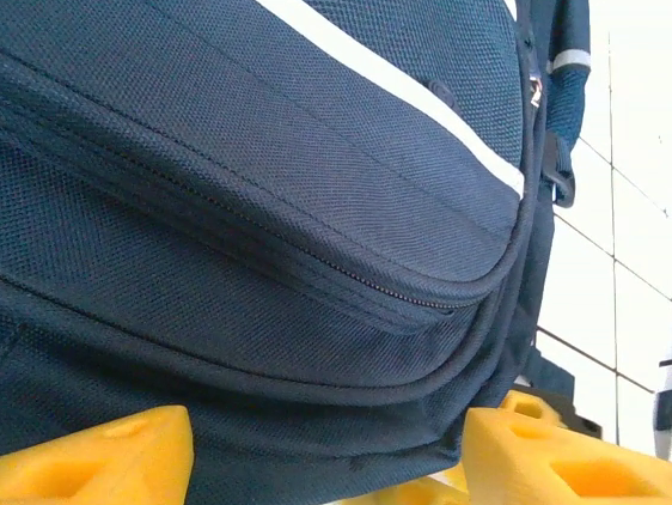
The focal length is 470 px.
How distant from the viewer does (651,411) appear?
38.2 cm

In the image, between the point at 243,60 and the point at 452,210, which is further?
the point at 452,210

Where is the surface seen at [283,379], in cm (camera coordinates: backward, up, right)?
(-11.3, -3.1, -1.3)

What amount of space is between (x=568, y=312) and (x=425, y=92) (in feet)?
0.887

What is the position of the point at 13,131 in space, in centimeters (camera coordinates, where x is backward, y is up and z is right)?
(-8.5, 2.2, -5.9)

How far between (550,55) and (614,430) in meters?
0.265

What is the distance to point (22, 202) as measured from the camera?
0.087 metres

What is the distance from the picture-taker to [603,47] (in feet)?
1.687

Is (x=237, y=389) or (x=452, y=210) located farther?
(x=452, y=210)

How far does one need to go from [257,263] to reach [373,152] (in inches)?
1.68

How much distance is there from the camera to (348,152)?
0.392ft

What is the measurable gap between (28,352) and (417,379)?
0.098 m

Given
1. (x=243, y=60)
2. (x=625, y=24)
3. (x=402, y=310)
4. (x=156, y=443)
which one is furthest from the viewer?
(x=625, y=24)

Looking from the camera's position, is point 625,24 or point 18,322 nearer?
point 18,322

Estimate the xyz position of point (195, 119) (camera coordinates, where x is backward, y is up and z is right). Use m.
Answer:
(-0.096, 0.027, -0.029)

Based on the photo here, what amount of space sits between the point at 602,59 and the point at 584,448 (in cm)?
54.8

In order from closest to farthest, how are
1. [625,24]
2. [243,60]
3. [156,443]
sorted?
[156,443] < [243,60] < [625,24]

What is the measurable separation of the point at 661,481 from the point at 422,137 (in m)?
0.098

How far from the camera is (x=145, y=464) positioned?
0.072m

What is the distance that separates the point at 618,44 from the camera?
1.778 ft

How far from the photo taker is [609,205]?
0.430m

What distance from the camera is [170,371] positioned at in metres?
0.100

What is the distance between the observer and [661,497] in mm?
62
